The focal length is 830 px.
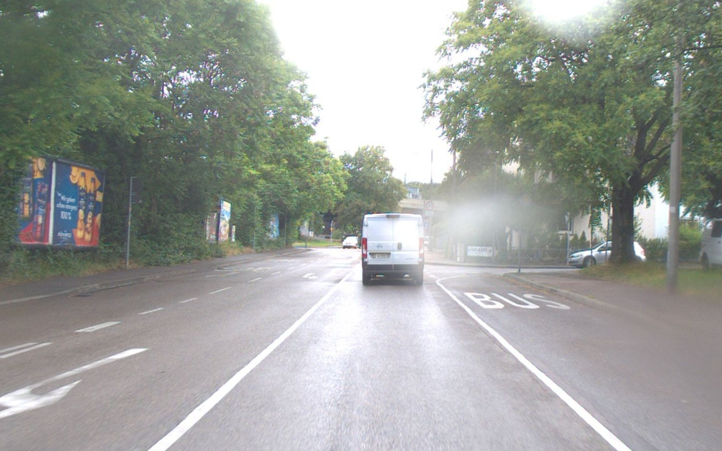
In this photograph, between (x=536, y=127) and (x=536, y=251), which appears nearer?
(x=536, y=127)

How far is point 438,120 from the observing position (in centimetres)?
3451

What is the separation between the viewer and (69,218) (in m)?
28.3

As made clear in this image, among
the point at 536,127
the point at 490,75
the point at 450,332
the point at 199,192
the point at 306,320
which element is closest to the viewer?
the point at 450,332

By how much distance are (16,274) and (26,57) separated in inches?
279

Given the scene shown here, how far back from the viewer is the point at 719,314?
1538 centimetres

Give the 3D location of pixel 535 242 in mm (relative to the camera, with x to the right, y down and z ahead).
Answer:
(10344, 980, 48798)

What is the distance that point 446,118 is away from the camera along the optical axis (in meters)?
34.2

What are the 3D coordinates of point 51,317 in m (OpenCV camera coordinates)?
(-5.61, 1.60, 15.58)

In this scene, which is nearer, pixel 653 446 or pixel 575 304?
pixel 653 446

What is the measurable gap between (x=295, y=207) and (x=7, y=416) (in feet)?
220

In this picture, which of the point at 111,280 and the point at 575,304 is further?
the point at 111,280

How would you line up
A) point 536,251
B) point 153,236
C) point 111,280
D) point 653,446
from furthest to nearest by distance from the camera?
point 536,251 > point 153,236 > point 111,280 > point 653,446

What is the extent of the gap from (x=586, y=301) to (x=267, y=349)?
10638 mm

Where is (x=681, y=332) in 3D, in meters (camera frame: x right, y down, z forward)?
(5.27, 1.68, 13.37)

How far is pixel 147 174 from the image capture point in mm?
34075

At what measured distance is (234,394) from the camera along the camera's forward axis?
8.23 meters

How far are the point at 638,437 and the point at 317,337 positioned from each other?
704 cm

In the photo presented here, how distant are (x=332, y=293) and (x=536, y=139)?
38.3 feet

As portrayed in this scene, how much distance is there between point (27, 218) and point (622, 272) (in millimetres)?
20001

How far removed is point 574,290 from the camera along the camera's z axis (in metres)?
22.1

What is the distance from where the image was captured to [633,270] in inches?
1210

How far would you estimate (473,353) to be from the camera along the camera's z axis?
11062 millimetres
